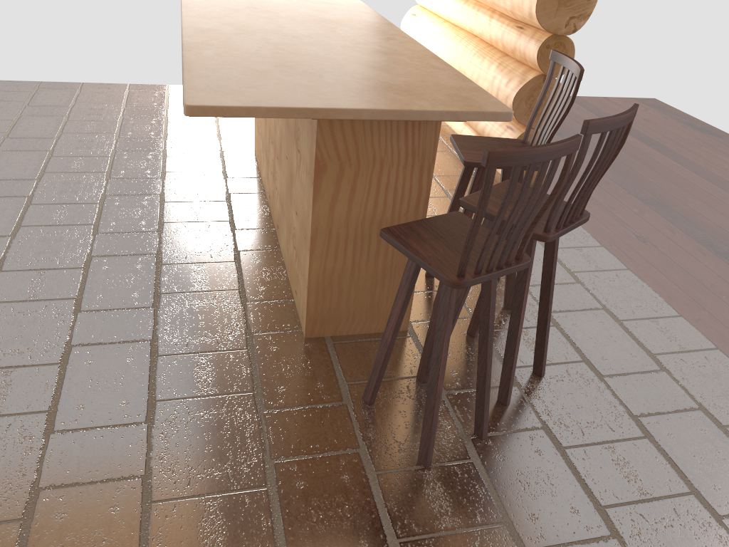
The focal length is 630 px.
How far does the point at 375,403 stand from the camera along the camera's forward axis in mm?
2762

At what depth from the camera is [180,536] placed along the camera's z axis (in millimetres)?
2122

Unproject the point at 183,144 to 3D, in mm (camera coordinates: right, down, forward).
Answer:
(-1481, -1056, 5162)

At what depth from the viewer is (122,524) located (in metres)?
2.14

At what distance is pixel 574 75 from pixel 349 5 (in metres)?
1.81

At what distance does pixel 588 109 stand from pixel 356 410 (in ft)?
19.1

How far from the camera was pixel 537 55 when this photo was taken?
14.7 feet

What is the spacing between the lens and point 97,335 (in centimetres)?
298

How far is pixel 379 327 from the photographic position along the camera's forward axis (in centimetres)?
319

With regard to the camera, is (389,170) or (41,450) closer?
(41,450)

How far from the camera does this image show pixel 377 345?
3.12 metres

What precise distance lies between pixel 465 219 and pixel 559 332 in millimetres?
1232

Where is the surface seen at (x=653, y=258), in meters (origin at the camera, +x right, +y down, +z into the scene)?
(1.93, -0.10, 4.21)

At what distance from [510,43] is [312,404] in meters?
3.45

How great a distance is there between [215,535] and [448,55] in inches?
194

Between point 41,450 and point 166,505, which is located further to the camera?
point 41,450

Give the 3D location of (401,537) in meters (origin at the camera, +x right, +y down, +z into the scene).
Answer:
(0.13, 0.92, 2.20)

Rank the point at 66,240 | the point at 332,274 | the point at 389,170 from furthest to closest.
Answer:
the point at 66,240 → the point at 332,274 → the point at 389,170

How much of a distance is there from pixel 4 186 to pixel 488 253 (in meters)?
3.49

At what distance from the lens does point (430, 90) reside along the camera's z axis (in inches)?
98.2

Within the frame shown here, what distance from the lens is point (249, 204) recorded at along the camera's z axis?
171 inches

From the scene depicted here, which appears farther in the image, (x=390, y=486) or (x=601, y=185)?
(x=601, y=185)

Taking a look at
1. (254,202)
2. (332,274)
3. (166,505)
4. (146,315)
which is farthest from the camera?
(254,202)
